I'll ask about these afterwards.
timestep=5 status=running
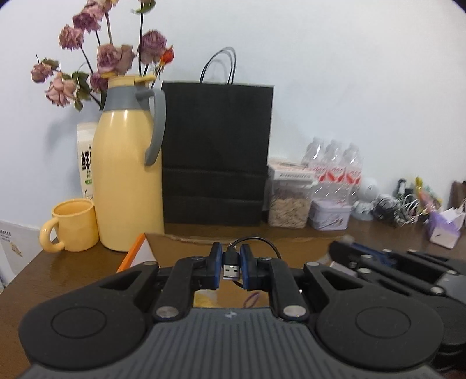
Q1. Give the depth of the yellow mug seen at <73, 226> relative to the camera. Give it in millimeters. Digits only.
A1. 314

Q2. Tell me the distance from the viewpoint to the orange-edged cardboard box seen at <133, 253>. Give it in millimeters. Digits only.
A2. 243

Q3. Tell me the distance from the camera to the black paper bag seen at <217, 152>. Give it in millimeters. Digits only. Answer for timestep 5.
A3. 470

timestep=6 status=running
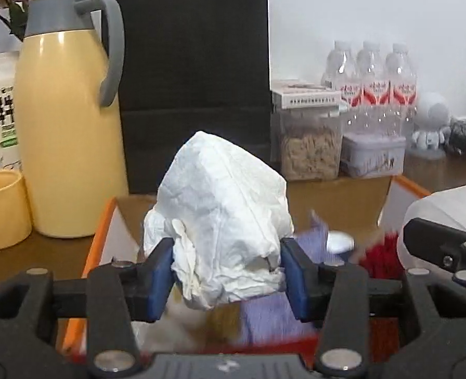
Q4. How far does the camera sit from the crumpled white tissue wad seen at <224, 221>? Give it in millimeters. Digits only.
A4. 135

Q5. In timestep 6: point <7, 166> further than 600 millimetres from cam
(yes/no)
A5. No.

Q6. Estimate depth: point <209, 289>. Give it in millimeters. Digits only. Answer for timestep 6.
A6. 130

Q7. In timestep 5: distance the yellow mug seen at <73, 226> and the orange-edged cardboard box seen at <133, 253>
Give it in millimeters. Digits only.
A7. 179

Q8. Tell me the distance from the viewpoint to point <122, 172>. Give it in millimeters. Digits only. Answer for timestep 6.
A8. 485

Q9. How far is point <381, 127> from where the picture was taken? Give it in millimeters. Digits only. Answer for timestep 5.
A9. 574

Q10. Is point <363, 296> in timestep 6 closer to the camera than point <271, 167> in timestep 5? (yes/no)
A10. Yes.

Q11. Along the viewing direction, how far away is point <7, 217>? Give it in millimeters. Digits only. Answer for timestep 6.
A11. 419

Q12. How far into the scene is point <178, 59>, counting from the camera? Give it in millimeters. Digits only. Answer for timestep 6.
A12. 546

